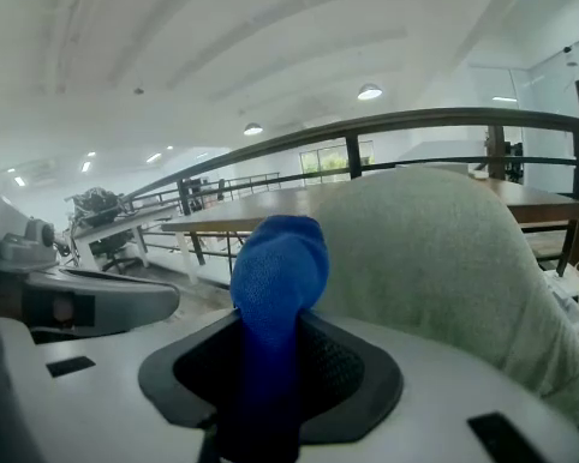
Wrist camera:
### From this vantage point, how far off is the cloth at pixel column 278, row 269?
0.11 metres

### Find the distance between point column 348, row 218 and the camera.
0.23 metres

### What depth does the camera see point column 394, row 186 at?
0.21 metres

### Do you think point column 275, row 354 or point column 162, row 67 is closer to the camera?
Point column 275, row 354

### Please determine how far apart the cloth at pixel column 278, row 269 and point column 394, row 186 are.
0.19 metres

### Need the farther of point column 278, row 91 and point column 171, row 180 from the camera.
Point column 278, row 91

